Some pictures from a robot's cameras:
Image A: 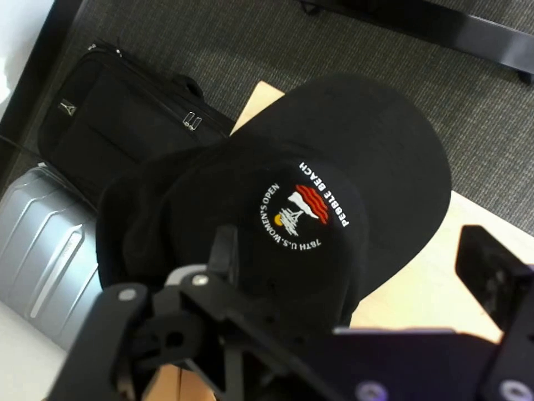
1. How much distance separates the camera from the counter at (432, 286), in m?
It's about 0.331 m away.
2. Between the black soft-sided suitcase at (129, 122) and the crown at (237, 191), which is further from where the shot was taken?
The black soft-sided suitcase is further.
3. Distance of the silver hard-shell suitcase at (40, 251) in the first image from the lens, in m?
Roughly 1.012 m.
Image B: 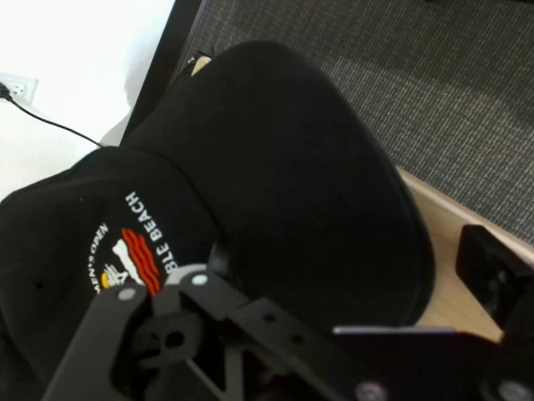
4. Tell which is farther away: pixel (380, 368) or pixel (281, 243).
It would be pixel (281, 243).
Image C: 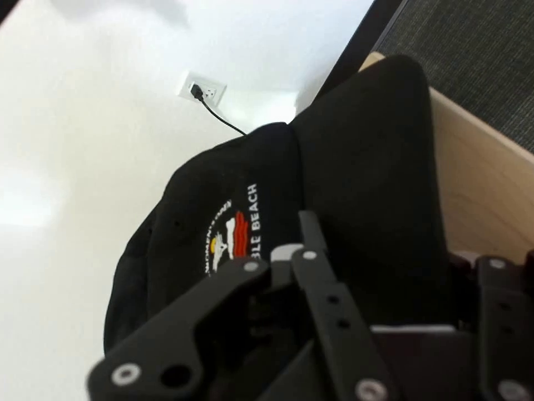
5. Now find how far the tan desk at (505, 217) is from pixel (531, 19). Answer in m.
0.955 m
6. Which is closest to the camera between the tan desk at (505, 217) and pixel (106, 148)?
It's the tan desk at (505, 217).
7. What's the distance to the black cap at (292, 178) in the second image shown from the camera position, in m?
Around 0.139 m.
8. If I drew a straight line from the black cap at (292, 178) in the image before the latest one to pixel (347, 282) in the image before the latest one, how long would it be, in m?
It's about 0.039 m.
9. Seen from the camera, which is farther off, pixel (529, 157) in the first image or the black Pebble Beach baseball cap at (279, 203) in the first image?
It would be pixel (529, 157) in the first image.
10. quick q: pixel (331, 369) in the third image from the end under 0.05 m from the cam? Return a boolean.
False
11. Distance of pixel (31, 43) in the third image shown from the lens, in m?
That's 0.834 m.
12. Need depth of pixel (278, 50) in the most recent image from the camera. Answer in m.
1.075 m or so.
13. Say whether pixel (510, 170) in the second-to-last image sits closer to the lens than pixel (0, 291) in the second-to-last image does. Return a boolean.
False
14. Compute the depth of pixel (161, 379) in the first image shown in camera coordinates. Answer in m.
About 0.336 m.
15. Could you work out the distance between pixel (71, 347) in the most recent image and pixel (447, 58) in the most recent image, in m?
Straight line: 1.111 m.
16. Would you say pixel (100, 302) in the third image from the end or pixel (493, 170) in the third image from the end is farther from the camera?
That would be pixel (493, 170) in the third image from the end.
